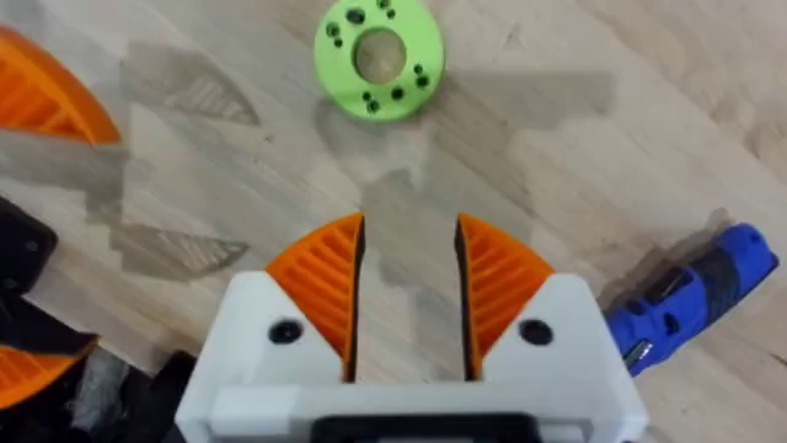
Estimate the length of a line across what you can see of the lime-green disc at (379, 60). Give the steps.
True span ≈ 8.7 cm
Edge pixels: (315, 60), (443, 60)
Apparent span = 443 - 315 = 128 px
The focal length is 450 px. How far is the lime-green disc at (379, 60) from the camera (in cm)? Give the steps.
Depth = focal length * true span / apparent span = 450 * 8.7 / 128 = 30.6 cm
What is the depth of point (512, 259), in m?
0.168
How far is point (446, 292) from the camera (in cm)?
36.8
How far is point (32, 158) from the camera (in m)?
0.347
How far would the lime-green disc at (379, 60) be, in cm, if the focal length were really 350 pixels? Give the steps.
Depth = focal length * true span / apparent span = 350 * 8.7 / 128 = 23.8 cm
